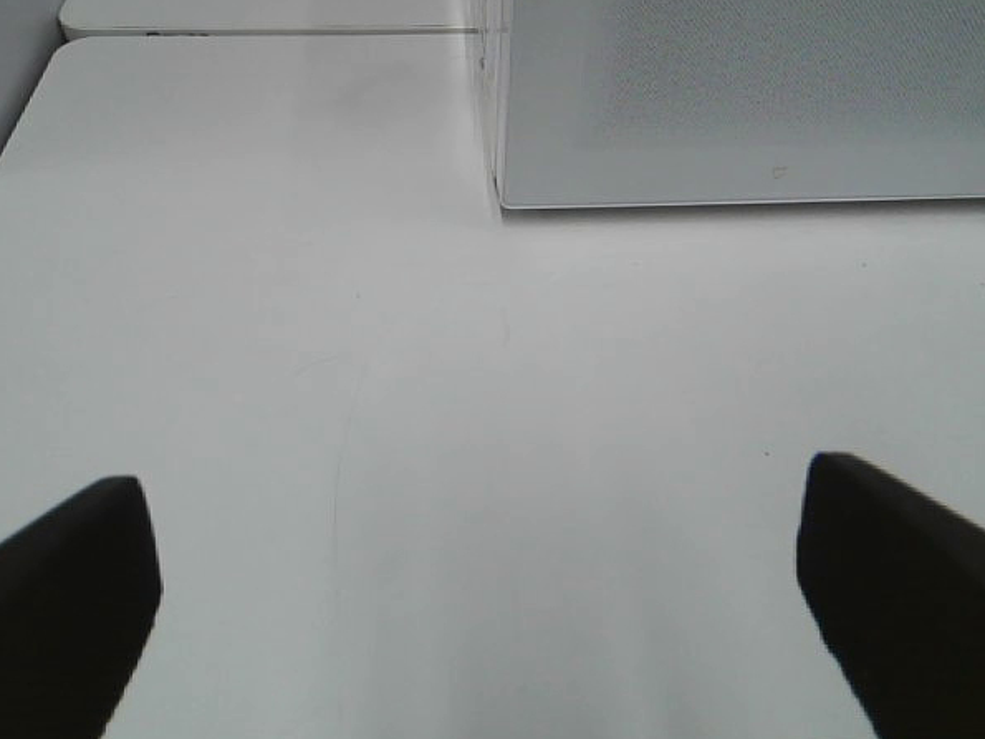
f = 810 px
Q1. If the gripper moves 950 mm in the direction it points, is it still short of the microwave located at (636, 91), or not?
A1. no

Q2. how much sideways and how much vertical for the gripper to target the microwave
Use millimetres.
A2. 95 mm to the right and 39 mm up.

